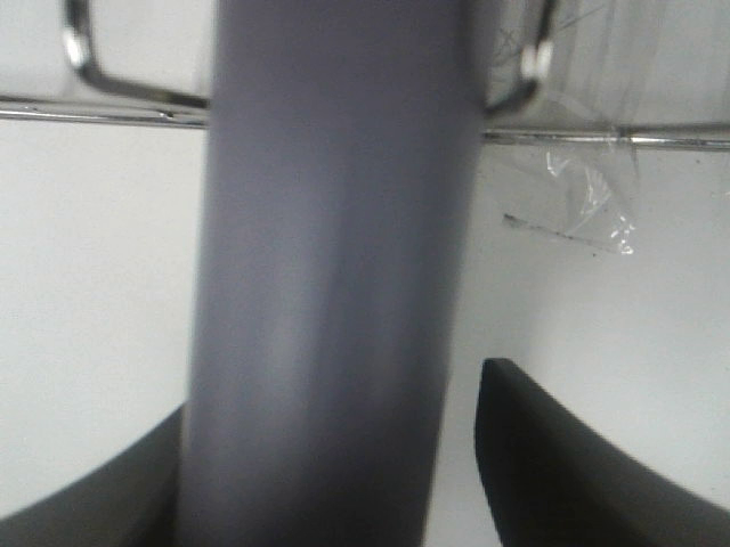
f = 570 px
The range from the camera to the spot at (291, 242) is 6.3 cm.
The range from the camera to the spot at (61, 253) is 17.4 cm.
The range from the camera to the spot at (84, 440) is 19.2 cm.
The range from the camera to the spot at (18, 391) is 19.0 cm.
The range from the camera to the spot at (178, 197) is 16.3 cm.
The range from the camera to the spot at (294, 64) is 6.4 cm.
